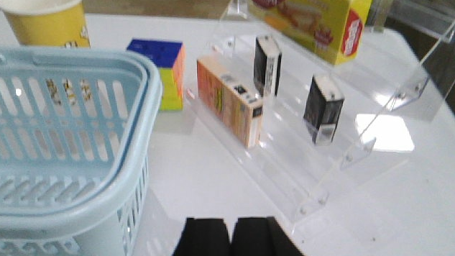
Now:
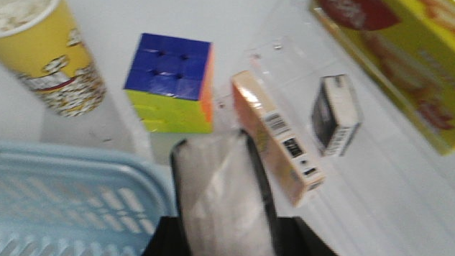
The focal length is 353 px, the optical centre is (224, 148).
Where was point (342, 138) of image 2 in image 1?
[272, 73]
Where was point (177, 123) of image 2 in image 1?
hidden
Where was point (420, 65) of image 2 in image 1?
[308, 6]
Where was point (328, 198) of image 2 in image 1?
[275, 147]
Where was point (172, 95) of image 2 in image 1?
hidden
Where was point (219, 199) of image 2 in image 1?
out of view
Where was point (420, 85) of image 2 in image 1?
[312, 21]
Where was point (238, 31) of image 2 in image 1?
[202, 55]
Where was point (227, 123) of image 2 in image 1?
[194, 105]
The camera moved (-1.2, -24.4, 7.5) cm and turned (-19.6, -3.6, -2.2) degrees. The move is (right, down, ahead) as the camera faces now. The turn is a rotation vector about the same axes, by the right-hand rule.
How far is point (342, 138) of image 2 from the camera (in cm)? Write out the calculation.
Same point in image 1: (272, 73)
Lens distortion: small
Without the rotation = (272, 73) rotated by (19.6, 3.6, 2.2) degrees = (310, -68)
Parallax in y = -68 − 138 = -206 px
Pixels from centre = -68 − 148 = -216 px
Depth = (focal length × move down − pixels from centre × move ahead) / parallax = (353 × (-24.4) − (-216) × 7.5) / (-206) = (-8613.2 − (-1620)) / (-206) = -6993.2 / (-206) = 33.9 cm
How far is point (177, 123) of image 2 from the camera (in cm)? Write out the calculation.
Same point in image 1: hidden, so can't triangulate
Estimated depth ≈ 45.1 cm
